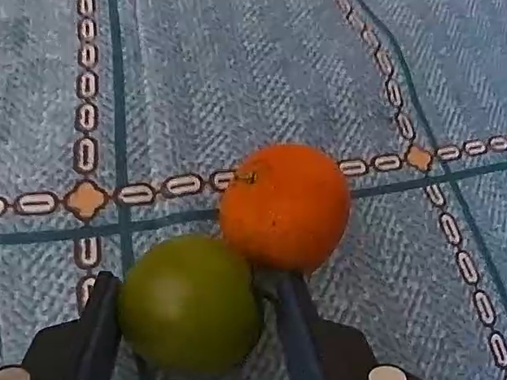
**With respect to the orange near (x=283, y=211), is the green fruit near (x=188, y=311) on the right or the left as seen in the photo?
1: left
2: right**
1

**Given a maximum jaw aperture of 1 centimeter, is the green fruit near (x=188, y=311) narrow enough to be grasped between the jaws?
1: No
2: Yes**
1

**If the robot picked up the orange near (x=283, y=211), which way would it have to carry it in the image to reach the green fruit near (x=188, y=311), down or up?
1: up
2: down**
2

